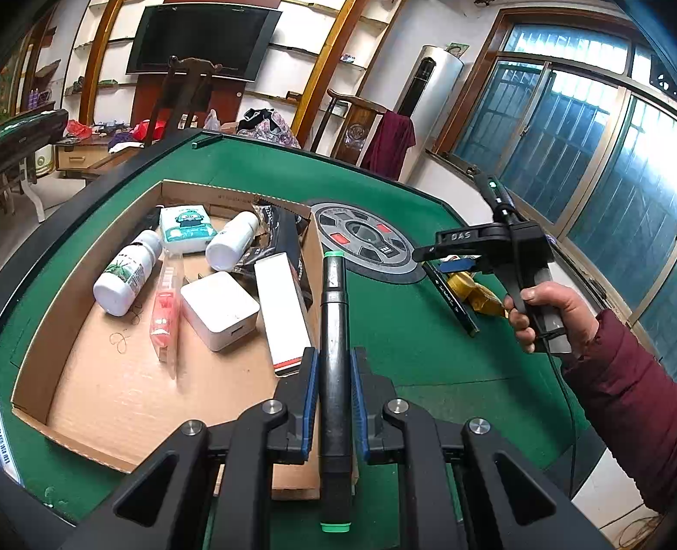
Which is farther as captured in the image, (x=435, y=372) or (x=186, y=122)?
(x=186, y=122)

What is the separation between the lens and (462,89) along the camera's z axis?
1.64 meters

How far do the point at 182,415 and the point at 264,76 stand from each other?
2.41 metres

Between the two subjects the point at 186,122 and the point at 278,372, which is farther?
the point at 186,122

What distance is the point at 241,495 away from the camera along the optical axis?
0.04 meters

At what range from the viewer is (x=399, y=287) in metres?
0.34

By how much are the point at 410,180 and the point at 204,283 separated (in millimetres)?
2310

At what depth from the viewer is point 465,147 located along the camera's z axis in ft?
6.17

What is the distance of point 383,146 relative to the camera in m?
1.26

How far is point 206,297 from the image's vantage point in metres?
0.17

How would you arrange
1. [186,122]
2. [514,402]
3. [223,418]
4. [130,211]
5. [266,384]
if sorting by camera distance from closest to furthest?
1. [223,418]
2. [266,384]
3. [130,211]
4. [514,402]
5. [186,122]

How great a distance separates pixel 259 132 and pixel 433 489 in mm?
2038

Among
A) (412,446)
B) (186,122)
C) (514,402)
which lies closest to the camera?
(412,446)

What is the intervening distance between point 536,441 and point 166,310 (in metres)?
0.40

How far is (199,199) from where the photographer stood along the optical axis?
286mm

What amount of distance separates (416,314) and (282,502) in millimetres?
250

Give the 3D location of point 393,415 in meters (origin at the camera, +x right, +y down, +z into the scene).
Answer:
(0.017, 0.043, 0.073)

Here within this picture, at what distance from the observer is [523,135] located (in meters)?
1.30

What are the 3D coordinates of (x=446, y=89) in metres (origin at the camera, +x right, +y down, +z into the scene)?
(0.842, -1.451, 1.567)

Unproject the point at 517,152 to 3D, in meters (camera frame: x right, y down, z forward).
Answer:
(1.224, -0.852, 1.371)

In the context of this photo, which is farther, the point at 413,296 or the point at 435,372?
the point at 413,296

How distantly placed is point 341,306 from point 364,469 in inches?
4.65

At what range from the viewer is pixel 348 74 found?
176.9cm
